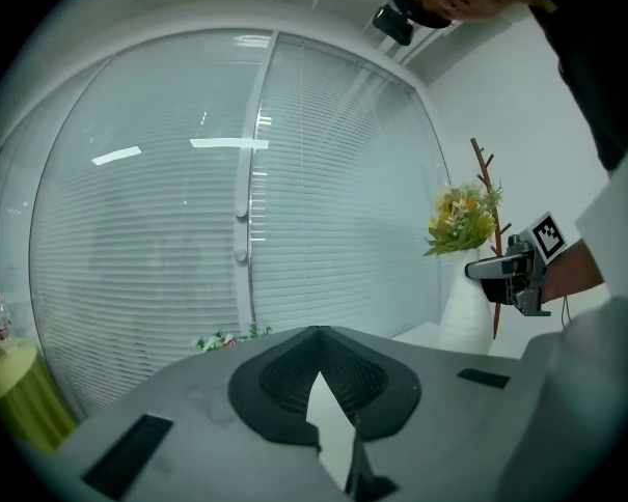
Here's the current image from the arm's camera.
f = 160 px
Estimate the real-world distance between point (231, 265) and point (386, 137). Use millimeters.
Close to 737 mm.
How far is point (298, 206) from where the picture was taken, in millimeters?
402 mm.
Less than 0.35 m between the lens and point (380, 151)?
Nope.
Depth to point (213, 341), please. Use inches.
It's roughly 9.4 in from the lens.
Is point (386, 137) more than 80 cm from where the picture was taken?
Nope.
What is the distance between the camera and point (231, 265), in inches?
Around 13.5 in.
